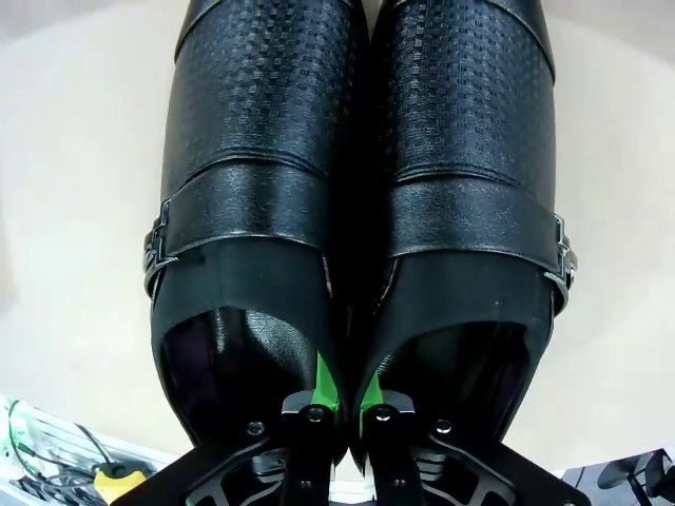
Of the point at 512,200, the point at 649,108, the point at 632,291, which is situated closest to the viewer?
the point at 512,200

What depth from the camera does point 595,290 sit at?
0.639 feet

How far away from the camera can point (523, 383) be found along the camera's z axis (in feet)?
0.362

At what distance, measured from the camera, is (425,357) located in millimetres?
120

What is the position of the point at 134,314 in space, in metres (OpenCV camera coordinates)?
(-0.128, 0.034, 0.215)

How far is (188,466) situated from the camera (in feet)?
0.266

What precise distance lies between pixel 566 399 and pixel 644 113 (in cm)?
19.5

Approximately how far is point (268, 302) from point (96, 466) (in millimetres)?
623

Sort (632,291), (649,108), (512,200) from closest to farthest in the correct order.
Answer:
1. (512,200)
2. (649,108)
3. (632,291)

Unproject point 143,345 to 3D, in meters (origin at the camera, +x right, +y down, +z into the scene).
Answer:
(-0.127, 0.055, 0.223)

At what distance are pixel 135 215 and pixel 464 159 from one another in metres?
0.175

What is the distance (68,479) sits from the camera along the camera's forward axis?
45.8cm

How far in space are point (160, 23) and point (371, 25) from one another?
0.355ft

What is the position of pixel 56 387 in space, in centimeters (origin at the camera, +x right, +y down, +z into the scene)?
(-23.7, 10.6, 24.6)

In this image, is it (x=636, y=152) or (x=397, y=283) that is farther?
(x=636, y=152)

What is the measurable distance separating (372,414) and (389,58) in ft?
0.371

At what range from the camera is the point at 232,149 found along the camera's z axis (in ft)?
0.356

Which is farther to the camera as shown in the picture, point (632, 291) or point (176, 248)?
point (632, 291)

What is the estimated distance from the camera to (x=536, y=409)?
8.93 inches

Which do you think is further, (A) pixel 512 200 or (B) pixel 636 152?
(B) pixel 636 152

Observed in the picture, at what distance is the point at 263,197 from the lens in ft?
0.347

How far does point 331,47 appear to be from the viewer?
0.114 metres

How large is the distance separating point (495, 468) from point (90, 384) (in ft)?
0.933
